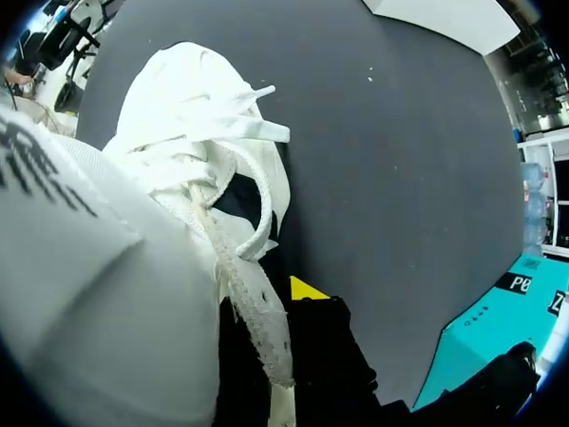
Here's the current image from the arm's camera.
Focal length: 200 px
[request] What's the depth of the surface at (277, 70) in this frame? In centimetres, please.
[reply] 14.1 centimetres
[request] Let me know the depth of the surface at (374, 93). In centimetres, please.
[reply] 14.5 centimetres
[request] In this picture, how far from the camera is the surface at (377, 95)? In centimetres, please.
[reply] 14.5 centimetres
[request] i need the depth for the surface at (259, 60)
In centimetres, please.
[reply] 14.0 centimetres
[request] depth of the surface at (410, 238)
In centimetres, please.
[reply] 15.3 centimetres
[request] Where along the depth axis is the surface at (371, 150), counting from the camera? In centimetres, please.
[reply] 14.8 centimetres
